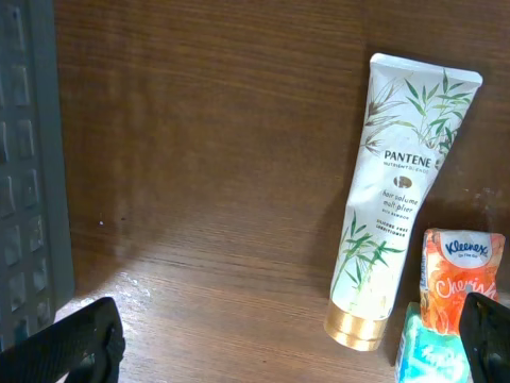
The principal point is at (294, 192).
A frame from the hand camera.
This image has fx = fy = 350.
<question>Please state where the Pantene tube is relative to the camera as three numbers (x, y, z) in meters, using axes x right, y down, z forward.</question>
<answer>(0.087, -0.067, 0.234)</answer>
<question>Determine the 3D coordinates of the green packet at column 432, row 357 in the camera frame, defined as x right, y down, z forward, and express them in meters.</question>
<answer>(0.111, 0.132, 0.273)</answer>
